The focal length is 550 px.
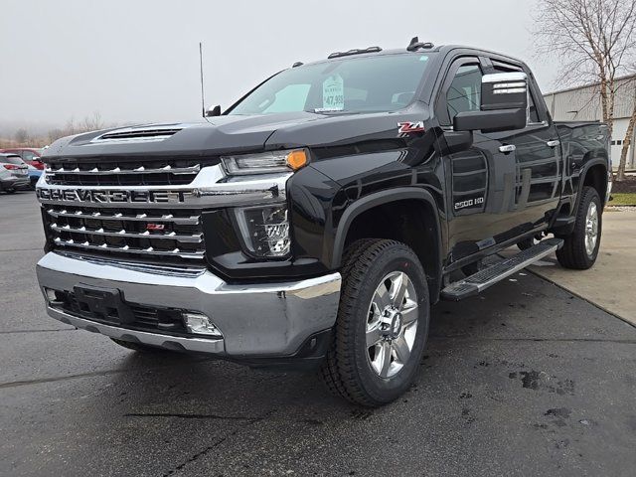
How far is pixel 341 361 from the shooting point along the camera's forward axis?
263cm

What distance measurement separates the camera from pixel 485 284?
3559 mm

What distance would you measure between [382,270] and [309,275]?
50cm

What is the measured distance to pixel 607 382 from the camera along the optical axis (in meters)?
3.19

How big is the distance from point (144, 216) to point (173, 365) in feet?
4.73

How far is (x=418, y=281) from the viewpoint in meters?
3.06

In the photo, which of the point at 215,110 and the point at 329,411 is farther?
the point at 215,110

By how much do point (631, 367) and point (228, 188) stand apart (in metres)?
2.72

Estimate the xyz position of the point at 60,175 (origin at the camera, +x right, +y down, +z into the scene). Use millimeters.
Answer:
(-1348, -330, 2900)

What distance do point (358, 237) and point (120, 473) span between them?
1634mm

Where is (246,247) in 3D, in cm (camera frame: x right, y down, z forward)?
(-30, 4, 234)

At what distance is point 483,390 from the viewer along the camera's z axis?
313 centimetres

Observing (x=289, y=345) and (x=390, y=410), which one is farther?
(x=390, y=410)

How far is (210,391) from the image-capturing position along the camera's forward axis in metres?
3.22

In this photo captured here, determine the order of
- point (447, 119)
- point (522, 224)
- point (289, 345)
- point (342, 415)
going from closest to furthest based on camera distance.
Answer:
1. point (289, 345)
2. point (342, 415)
3. point (447, 119)
4. point (522, 224)

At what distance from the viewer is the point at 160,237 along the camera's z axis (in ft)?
8.20

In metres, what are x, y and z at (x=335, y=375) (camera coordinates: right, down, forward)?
(0.08, 0.66, 2.69)

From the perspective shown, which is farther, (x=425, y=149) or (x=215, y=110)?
(x=215, y=110)

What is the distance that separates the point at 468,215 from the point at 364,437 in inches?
61.4

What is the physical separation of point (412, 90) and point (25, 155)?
2371 cm

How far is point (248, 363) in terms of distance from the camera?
2445mm

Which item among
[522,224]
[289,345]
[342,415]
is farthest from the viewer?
[522,224]

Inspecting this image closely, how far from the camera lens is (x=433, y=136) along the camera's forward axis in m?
3.17
